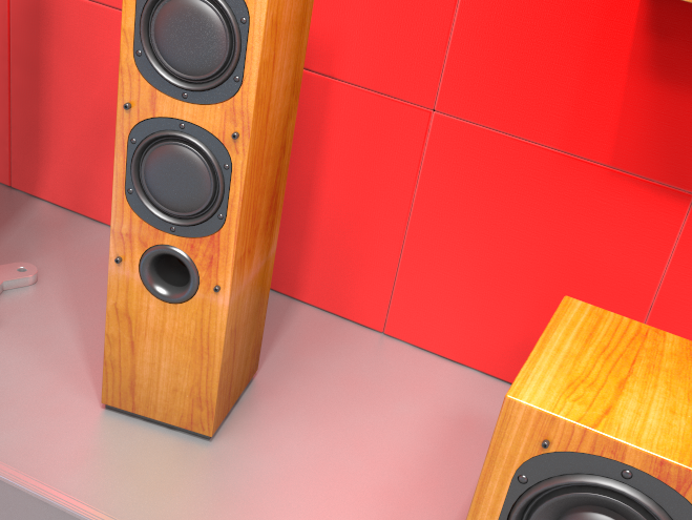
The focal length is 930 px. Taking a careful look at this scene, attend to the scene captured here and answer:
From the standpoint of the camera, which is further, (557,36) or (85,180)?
(85,180)

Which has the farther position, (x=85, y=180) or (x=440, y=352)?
(x=85, y=180)

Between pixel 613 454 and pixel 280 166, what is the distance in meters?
0.70

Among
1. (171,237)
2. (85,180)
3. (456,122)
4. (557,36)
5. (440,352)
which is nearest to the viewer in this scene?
(171,237)

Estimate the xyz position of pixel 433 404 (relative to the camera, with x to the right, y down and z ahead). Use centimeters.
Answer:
(17, 28, 179)

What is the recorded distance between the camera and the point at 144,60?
1.33 m

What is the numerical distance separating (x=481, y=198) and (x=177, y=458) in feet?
2.44

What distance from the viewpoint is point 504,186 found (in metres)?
1.76

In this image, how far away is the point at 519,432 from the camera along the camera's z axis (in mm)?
1215

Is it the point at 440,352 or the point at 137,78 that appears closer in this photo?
the point at 137,78

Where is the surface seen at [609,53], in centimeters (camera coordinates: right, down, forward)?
(45, -35, 160)

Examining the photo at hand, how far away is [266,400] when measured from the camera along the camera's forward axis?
1709 millimetres

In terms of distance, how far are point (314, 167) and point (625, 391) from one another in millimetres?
878

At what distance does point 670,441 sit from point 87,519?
84 centimetres

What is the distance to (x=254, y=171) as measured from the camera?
1.40 metres

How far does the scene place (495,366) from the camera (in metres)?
1.90

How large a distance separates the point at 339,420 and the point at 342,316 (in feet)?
1.21

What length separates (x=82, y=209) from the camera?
7.32 feet

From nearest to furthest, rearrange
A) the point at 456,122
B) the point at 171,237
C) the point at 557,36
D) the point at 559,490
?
the point at 559,490, the point at 171,237, the point at 557,36, the point at 456,122

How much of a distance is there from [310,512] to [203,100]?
655 mm

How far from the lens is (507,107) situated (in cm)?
171

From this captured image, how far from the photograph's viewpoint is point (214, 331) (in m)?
1.48

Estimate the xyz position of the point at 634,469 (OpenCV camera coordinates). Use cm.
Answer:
(37, 27, 116)
